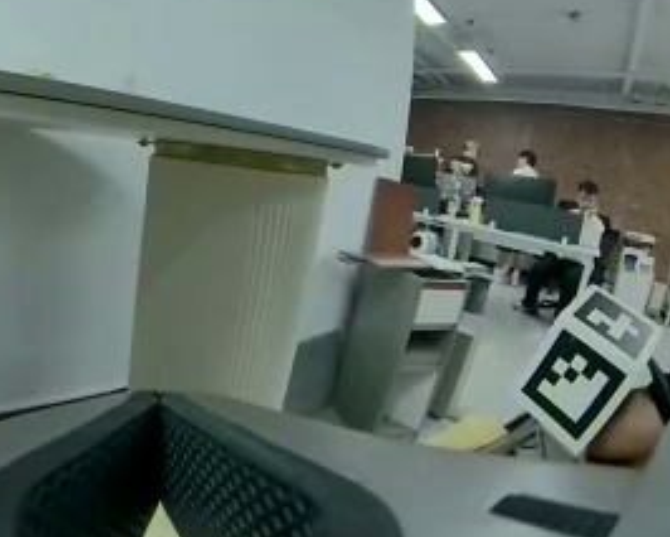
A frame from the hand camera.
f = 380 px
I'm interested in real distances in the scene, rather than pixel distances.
**Say how far the point at <253, 379> is from the point at <406, 54>. No need to be exact. Answer in a sentence.**
I get 1604 millimeters.

**Say how far the point at <31, 318> is from the point at <187, 122>. No need to be exact. Answer in a sentence.**
I get 650 millimeters.

**Say how far the point at <18, 26> is from the point at <489, 215>. No need to be exact. Answer in a sentence.**
I get 3450 millimeters.

**Work out how far the point at <406, 54> is from the camera's viewpoint. No need to be exact. Tell me briefly.**
Estimated at 1634 millimeters.

**Could you estimate how far the point at <489, 215> is from the camera? No need to be exact. Answer in a sentence.**
Its depth is about 3353 millimeters.

**Say the depth of the point at <31, 318>. No need to be exact. Answer in a sentence.**
That's 616 millimeters.

